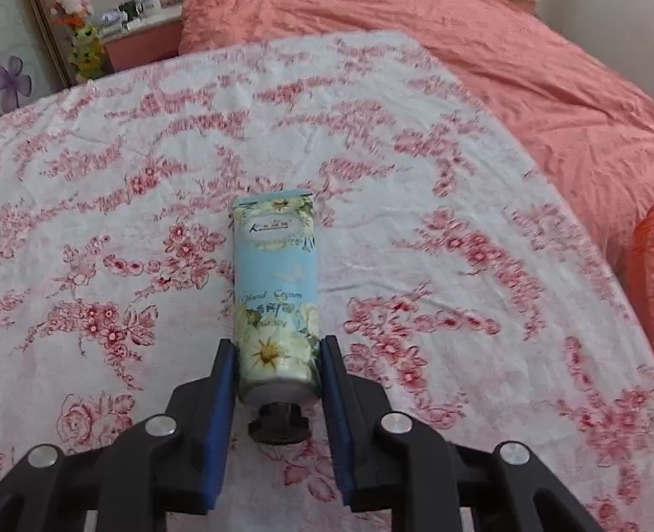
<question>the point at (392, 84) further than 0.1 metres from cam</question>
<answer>Yes.</answer>
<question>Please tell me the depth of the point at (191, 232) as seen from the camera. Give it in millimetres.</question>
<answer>I'd say 179 millimetres.</answer>
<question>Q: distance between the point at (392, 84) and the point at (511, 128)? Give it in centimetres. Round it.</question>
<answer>I get 55 centimetres.</answer>
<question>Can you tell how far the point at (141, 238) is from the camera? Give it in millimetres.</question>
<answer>Somewhere near 178 millimetres.</answer>
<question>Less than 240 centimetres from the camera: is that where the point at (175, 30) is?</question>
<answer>Yes.</answer>
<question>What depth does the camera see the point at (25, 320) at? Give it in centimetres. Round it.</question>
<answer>About 15 centimetres from the camera.</answer>
